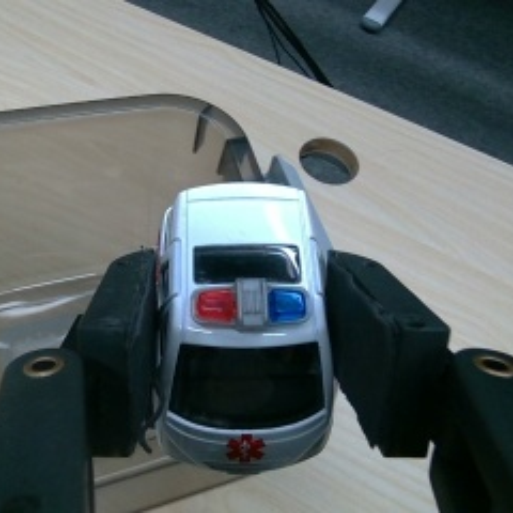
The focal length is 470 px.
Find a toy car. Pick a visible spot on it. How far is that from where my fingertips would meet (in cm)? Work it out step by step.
Where the fingertips would meet: pixel (238, 283), depth ~ 11.2 cm
Toy car: pixel (244, 353), depth ~ 7.9 cm
Ahead = object depth - fingertip depth = 7.9 - 11.2 = -3.3 cm
Right of the fingertips ~ -0.2 cm
Down from the fingertips ~ 1.0 cm
Total distance = sqrt(ahead**2 + right**2 + down**2) = sqrt((-3.3)**2 + (-0.2)**2 + 1.0**2) = 3.5 cm
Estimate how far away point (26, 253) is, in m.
0.290
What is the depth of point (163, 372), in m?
0.082
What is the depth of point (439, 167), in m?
0.387
